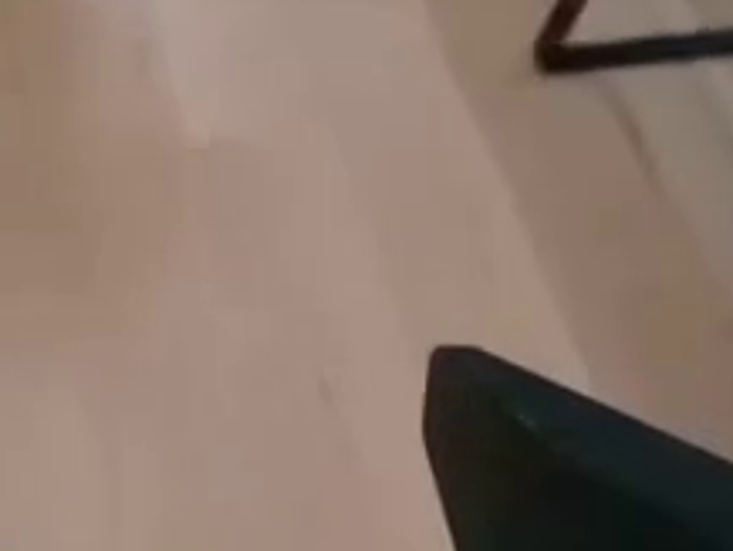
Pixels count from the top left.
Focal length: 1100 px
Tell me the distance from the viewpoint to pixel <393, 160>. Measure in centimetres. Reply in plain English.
Along the camera's viewing axis, pixel <393, 160> is 35.8 centimetres out.
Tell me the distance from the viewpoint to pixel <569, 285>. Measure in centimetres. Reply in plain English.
Along the camera's viewing axis, pixel <569, 285> is 34.7 centimetres out.
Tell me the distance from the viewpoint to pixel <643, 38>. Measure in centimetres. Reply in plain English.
Along the camera's viewing axis, pixel <643, 38> is 40.7 centimetres out.
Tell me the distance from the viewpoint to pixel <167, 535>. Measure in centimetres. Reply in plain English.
Along the camera's viewing axis, pixel <167, 535> is 27.8 centimetres out.
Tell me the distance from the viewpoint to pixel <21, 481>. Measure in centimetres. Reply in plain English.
Along the camera's viewing axis, pixel <21, 481> is 27.5 centimetres out.
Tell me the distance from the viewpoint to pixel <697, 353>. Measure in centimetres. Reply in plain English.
Along the camera's viewing axis, pixel <697, 353> is 34.4 centimetres out.
